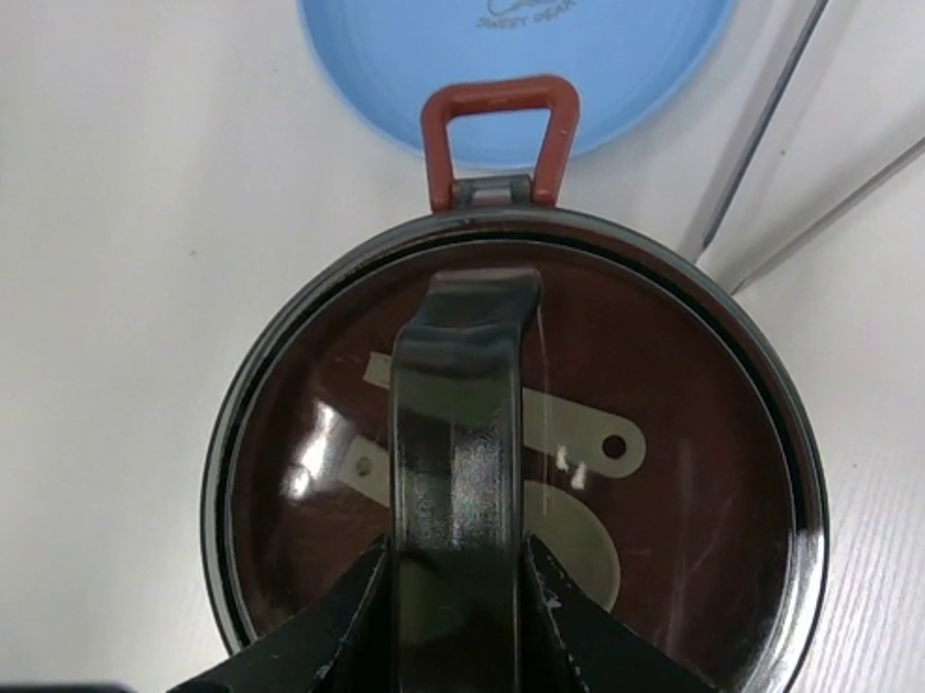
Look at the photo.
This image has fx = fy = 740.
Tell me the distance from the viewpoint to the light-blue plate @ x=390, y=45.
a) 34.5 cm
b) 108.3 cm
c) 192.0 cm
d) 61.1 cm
a)
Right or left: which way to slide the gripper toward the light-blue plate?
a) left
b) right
a)
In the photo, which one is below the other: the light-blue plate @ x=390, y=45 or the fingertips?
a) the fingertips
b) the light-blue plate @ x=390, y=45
a)
